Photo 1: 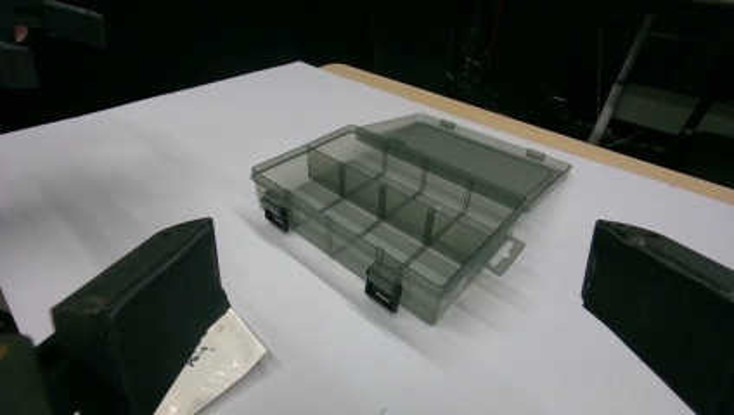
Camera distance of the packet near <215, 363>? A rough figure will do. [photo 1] 9 in
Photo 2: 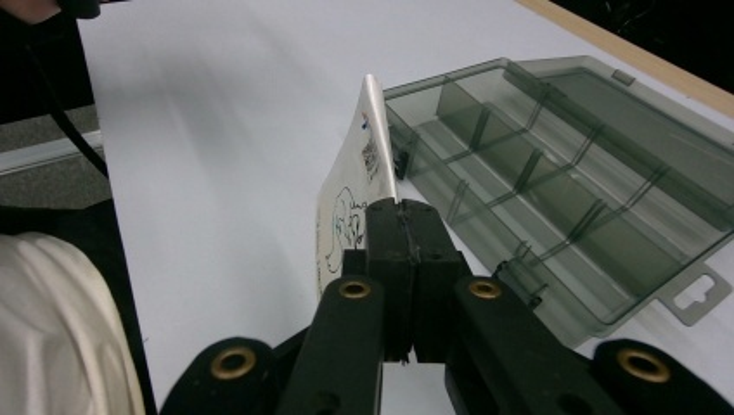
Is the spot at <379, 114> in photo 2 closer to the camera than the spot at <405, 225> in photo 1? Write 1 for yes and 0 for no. 1
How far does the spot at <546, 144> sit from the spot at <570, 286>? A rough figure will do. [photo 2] 5 in
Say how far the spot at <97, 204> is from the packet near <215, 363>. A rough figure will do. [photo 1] 9 in
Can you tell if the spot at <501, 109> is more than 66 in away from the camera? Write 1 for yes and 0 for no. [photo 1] 1
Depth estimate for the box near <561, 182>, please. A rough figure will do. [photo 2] 9 in
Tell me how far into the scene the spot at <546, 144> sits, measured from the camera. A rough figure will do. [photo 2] 12 in
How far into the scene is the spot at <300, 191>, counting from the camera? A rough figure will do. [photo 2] 10 in
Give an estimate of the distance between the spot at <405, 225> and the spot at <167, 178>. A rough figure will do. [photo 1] 10 in
